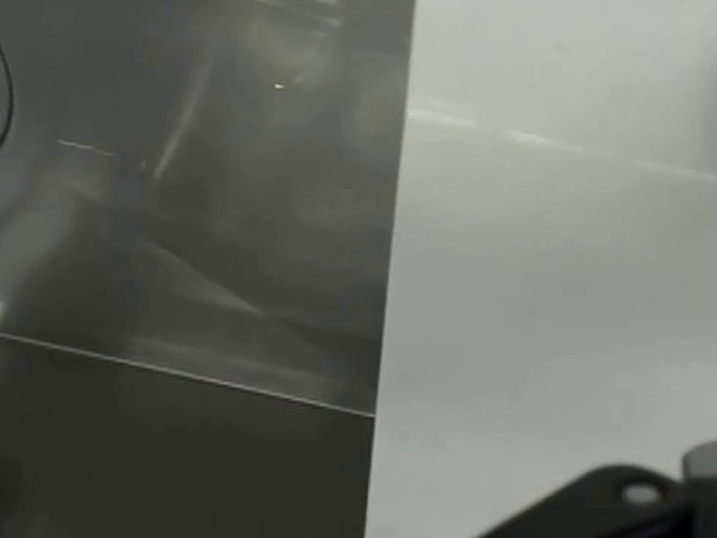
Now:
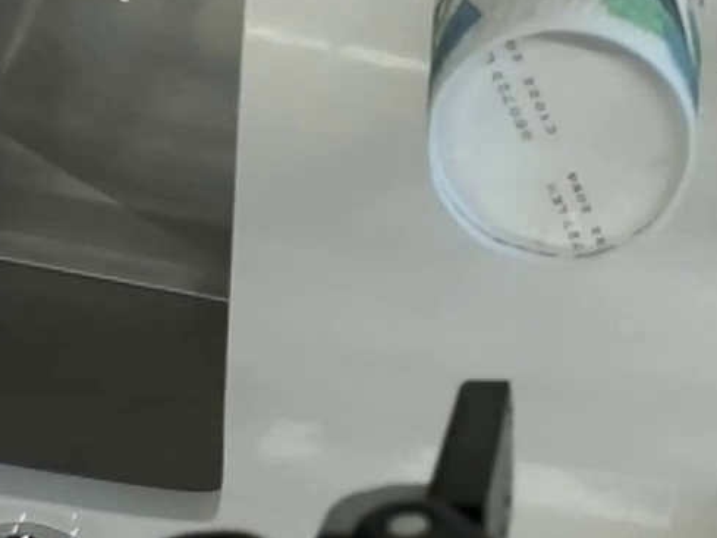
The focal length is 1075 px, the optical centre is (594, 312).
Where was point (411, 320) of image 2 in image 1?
hidden
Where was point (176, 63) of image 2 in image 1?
[327, 169]
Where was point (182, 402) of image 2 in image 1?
[318, 534]
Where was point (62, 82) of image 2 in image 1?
[211, 188]
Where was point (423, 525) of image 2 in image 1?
on the gripper
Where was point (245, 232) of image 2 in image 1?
[393, 378]
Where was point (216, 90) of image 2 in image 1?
[367, 197]
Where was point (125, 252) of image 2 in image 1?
[267, 363]
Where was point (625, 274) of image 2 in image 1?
out of view
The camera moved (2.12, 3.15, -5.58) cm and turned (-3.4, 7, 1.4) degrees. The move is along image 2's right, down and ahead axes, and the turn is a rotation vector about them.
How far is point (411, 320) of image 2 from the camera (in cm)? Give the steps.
Match in image 1: hidden, so can't triangulate
Estimated depth: about 40.4 cm
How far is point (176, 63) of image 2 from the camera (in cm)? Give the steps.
Match in image 1: (327, 169)
Lens distortion: small
Corrected for the turn = (327, 169) rotated by (3.4, -7, -1.4) degrees = (175, 105)
Shift in y = 105 - 63 = 42 px
Pixels from centre = 105 - 312 = -207 px
Depth = (focal length * move down - pixels from centre * move ahead) / shift = (1075 * 3.15 - (-207) * (-5.58)) / 42 = (3386.25 - 1155.06) / 42 = 2231.19 / 42 = 53.1 cm
